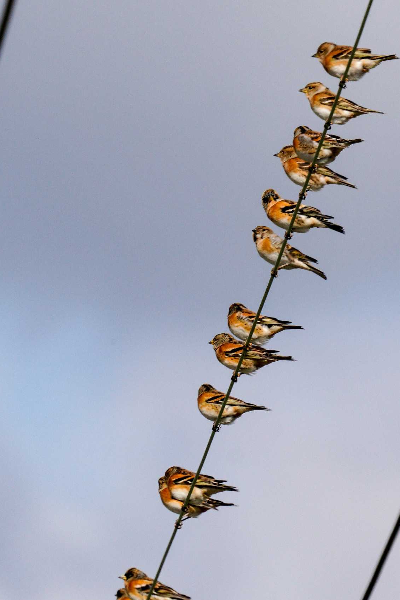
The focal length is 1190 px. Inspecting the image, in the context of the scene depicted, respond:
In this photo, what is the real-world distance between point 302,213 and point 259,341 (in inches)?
82.4

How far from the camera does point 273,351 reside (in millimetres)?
16711

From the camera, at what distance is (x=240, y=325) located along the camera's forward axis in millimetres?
18880

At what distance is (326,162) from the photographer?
1780 cm

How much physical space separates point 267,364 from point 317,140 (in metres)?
4.54

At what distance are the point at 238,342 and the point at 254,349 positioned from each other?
1.87 meters

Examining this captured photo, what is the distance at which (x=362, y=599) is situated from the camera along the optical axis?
923 centimetres

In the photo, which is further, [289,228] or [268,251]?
[268,251]

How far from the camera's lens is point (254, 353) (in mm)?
16871

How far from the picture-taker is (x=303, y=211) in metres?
17.8

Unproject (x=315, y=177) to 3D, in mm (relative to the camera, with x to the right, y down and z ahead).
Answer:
(1759, -1861, 18110)

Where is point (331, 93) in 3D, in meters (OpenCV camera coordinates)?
(2.31, -3.61, 20.84)

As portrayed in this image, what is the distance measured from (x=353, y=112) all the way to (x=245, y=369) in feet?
14.7

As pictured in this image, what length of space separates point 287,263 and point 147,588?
5316 millimetres

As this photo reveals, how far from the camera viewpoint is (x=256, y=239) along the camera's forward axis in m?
19.7

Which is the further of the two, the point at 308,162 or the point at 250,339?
the point at 308,162

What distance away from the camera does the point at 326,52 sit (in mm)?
21339

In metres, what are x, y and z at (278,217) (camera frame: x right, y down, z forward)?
(1.25, -1.32, 19.08)

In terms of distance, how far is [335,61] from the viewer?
68.1 ft

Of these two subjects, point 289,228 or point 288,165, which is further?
point 288,165

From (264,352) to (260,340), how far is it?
1.21 ft
